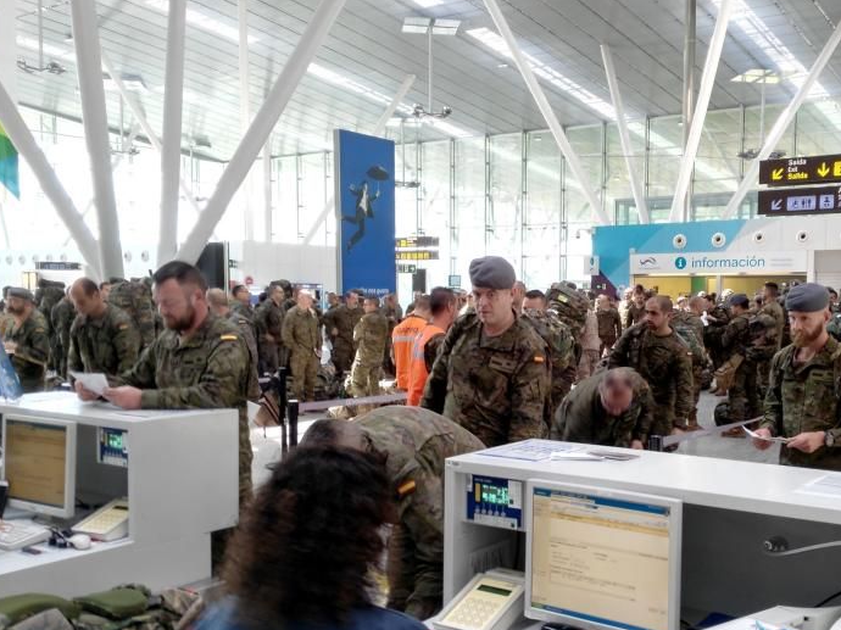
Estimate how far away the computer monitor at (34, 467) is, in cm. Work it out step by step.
Endpoints: (38, 420), (38, 513)
Actual span ≈ 34.8 cm
Span in the image = 513 − 420 = 93 px
Focal length ≈ 840 px
Distance = focal length × actual span ÷ span in the image = 840 × 34.8 ÷ 93 = 314.3 cm
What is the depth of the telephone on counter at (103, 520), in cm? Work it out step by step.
Endpoints: (73, 533), (127, 502)
Actual span ≈ 22.8 cm
Span in the image = √((127 − 73)² + (533 − 502)²) = 62 px
Distance = focal length × actual span ÷ span in the image = 840 × 22.8 ÷ 62 = 308.9 cm
